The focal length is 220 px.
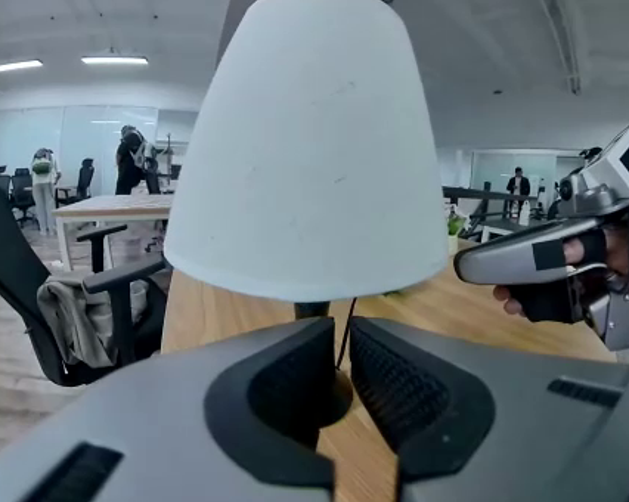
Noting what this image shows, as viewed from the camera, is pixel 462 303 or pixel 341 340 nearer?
pixel 341 340

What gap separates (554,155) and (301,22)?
6.81 m

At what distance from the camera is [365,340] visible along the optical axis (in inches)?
4.01

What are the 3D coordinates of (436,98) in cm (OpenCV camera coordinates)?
(305.8, -384.4, 434.0)

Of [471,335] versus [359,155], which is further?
[471,335]

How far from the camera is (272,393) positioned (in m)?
0.08

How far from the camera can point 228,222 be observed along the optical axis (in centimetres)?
9.6

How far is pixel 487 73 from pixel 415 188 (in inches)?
217.44

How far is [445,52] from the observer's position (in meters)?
2.56

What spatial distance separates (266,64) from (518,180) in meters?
6.29

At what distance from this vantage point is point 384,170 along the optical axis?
9.5cm

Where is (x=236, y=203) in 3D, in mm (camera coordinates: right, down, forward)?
(-34, -20, 95)

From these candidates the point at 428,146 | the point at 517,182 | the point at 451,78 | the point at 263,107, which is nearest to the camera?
the point at 263,107

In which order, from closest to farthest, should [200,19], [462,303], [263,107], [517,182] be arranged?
[263,107] < [462,303] < [200,19] < [517,182]

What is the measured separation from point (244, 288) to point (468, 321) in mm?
467

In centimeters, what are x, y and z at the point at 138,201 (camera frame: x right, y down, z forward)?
(-141.0, -33.3, 155.8)

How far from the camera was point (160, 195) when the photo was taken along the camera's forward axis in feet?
6.57

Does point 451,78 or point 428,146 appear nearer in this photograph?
point 428,146

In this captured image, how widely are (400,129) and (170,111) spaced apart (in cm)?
595.4

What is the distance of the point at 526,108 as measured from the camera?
3.14 metres

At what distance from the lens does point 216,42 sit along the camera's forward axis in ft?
9.68

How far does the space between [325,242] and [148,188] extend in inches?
121.44

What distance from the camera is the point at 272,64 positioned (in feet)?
0.29
